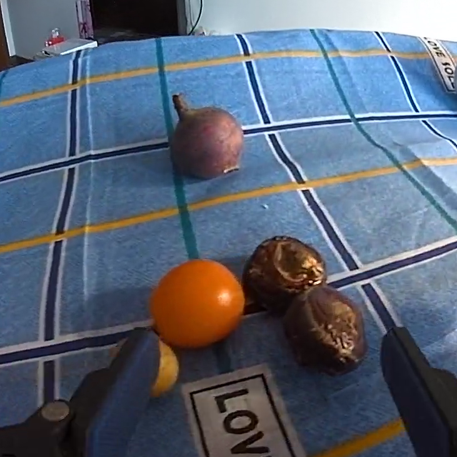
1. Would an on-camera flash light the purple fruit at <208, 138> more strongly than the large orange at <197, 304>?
No.
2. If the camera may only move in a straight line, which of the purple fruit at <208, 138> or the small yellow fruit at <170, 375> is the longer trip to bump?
The purple fruit.
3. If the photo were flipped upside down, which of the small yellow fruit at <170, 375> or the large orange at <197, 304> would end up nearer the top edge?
The small yellow fruit.
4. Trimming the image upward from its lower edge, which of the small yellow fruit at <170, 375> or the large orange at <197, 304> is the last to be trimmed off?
The large orange.
